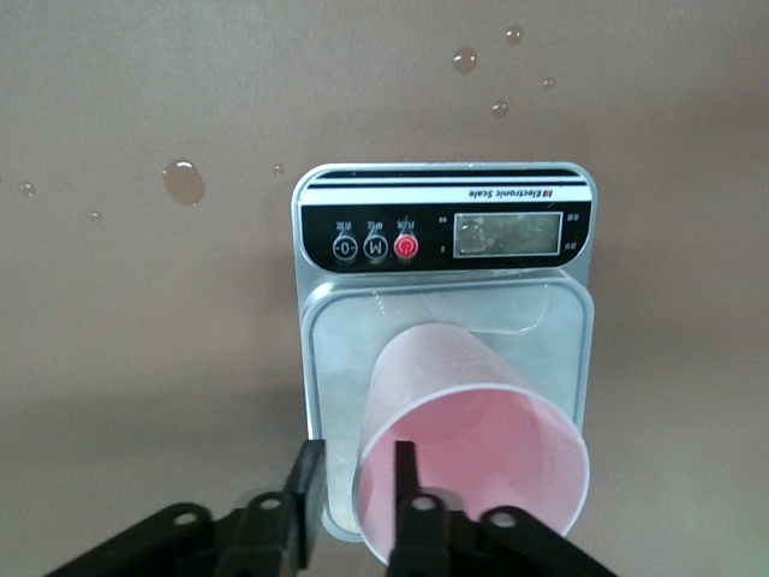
Measured sideways from the fingers, the position of the pink cup is 6 centimeters right.
For alignment with the scale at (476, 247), the direction of travel is right.
The approach depth from the fingertips to the pink cup is about 4 centimeters.
According to the wrist camera, the scale sits relative to the claw's center line at 8 centimeters up.
